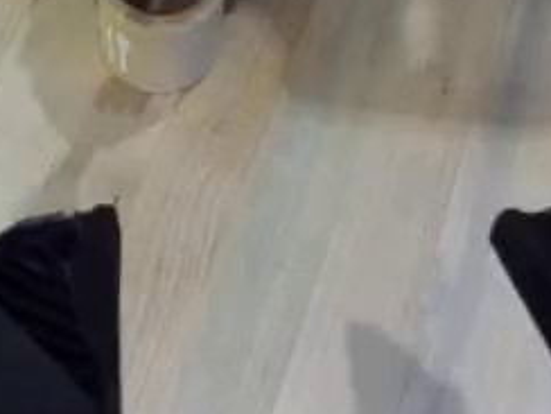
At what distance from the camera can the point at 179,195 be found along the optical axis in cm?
38.3

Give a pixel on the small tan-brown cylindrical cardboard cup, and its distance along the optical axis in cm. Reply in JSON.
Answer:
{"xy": [159, 21], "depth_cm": 34.9}

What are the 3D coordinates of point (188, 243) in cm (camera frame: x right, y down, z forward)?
(-4.0, 1.7, 37.6)

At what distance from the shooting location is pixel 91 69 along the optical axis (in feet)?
1.318

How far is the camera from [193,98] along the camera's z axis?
0.404 meters

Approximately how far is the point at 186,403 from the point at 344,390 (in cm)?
6.7

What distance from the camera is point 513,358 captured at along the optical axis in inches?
14.93

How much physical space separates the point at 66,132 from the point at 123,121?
28mm

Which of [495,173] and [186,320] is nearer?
[186,320]

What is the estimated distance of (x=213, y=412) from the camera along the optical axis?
350 mm

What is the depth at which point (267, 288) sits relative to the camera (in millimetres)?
374

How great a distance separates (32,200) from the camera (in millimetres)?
372

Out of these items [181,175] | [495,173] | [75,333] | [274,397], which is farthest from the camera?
[495,173]

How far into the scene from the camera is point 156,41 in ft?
1.180

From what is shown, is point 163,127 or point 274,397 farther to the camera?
point 163,127

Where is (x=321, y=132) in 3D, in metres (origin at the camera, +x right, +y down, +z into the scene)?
(0.021, -0.036, 0.407)

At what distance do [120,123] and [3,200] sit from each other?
0.068 m

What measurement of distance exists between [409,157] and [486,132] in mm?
41
